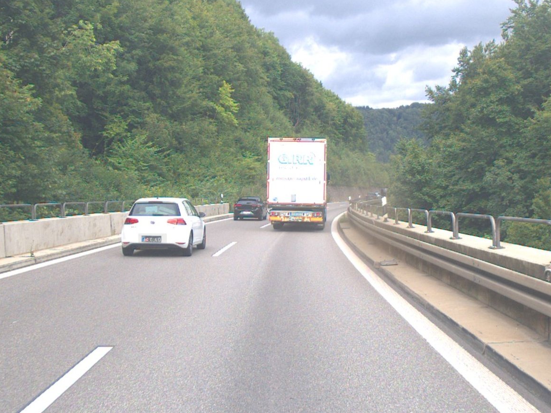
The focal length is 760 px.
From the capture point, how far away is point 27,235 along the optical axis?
18.3m

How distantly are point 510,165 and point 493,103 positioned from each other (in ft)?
14.9

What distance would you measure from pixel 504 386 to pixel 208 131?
68001mm

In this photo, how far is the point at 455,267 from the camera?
36.4 feet

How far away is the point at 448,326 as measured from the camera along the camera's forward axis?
919cm

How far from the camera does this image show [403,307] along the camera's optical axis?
10707 mm

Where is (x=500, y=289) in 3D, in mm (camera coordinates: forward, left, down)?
(8789, -2590, 907)

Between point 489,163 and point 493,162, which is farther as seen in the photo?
point 489,163

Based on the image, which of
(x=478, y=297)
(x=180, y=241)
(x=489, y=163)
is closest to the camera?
(x=478, y=297)

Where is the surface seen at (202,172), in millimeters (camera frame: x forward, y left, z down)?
(71347, 6777, -3072)

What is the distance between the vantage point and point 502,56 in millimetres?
61773

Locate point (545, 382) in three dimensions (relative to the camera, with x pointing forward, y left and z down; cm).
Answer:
(608, -215, 134)

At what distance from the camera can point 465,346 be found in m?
7.93

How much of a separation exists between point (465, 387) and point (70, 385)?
3208 millimetres

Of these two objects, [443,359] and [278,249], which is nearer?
[443,359]

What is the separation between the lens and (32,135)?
24.4m

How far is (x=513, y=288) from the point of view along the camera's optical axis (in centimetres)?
838

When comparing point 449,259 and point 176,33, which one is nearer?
point 449,259

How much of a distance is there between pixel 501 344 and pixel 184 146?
6561 centimetres

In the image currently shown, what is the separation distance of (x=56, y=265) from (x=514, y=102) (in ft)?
146

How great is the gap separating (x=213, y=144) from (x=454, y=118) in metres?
23.7

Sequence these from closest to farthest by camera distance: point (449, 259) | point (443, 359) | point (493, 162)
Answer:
point (443, 359) < point (449, 259) < point (493, 162)

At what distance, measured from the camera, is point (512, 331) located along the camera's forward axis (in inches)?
315
